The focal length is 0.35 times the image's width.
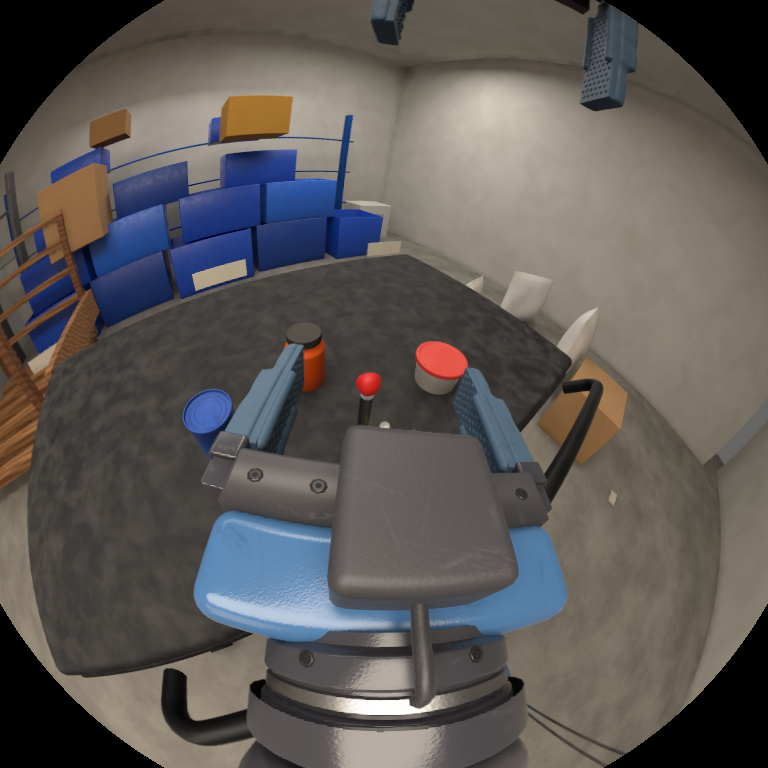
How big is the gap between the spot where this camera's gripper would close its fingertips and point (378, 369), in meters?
0.384

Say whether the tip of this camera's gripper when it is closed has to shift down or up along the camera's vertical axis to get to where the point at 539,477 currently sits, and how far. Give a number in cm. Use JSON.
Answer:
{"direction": "down", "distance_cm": 4.2}

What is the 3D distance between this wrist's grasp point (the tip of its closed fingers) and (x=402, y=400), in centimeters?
33.8

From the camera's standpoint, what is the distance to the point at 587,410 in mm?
295

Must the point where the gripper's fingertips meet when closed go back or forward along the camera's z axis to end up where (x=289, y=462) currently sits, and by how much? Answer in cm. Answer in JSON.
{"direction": "back", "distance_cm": 8.9}

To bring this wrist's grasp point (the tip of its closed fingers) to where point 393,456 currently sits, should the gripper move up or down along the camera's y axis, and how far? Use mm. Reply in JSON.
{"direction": "down", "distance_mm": 19}

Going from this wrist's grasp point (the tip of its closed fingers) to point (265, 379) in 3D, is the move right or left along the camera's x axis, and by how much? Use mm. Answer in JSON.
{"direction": "left", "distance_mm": 53}

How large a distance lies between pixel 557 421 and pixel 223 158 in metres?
3.382

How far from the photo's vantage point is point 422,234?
11.969 feet

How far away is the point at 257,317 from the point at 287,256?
2.282 meters

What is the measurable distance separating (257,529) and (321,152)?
438.1 centimetres

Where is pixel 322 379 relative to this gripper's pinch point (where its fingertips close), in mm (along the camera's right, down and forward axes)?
(-111, -3, 318)

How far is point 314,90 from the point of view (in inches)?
74.81

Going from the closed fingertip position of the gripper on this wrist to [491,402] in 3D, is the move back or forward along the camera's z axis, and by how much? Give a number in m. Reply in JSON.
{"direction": "back", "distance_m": 0.032}

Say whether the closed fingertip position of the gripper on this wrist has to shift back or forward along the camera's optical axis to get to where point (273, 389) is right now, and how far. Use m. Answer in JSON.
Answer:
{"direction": "back", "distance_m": 0.049}

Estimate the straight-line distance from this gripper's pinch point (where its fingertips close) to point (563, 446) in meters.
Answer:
0.241

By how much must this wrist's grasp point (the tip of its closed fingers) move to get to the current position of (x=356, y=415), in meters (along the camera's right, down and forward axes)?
(-0.047, 0.059, 0.294)

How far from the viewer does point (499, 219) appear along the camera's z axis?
2627mm

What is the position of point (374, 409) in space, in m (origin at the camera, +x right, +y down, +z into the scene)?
(-0.017, 0.045, 0.468)

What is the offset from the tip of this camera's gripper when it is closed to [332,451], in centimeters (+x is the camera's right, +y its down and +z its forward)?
(-7.9, 10.9, 23.9)
